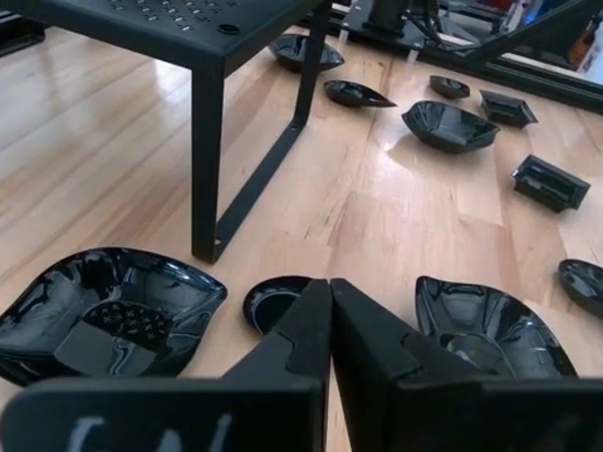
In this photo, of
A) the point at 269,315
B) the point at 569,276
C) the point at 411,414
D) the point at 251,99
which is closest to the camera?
the point at 411,414

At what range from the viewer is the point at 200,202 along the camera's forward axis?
214 mm

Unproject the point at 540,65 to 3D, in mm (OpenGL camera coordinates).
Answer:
(375, 251, -642)

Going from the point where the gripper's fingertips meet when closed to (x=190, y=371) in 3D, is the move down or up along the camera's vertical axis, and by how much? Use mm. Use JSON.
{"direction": "down", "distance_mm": 54}

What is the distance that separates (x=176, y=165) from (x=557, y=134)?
0.469 metres

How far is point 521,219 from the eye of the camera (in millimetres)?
365

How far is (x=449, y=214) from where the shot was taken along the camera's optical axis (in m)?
0.349

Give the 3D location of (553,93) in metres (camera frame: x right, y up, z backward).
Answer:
(0.370, 0.195, -0.602)

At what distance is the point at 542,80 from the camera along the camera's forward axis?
0.603 metres

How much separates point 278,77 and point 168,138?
0.614 feet

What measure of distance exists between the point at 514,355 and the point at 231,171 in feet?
0.779

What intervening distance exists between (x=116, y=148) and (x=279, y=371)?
0.319m

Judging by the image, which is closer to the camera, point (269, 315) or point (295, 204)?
point (269, 315)

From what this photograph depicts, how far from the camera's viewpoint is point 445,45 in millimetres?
616

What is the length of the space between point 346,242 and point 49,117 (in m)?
0.274

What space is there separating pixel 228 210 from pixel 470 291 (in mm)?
172

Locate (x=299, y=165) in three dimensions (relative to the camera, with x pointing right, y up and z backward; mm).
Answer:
(-2, 54, -361)

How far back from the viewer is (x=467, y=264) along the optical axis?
0.307 metres

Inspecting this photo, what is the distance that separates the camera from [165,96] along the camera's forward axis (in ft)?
1.327

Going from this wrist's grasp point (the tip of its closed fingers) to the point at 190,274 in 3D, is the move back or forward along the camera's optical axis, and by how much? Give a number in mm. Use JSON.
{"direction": "forward", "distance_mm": 94}

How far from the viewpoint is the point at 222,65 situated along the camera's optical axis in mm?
164

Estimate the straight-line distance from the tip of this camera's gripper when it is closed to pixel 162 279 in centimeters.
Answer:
11.9

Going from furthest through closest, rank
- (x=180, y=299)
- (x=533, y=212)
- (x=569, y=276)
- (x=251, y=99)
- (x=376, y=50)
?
(x=376, y=50) > (x=251, y=99) > (x=533, y=212) > (x=569, y=276) > (x=180, y=299)

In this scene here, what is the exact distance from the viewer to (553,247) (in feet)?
1.123

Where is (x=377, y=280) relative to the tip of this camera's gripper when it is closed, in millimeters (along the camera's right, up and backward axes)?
(43, -17, -168)

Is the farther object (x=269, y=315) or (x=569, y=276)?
(x=569, y=276)
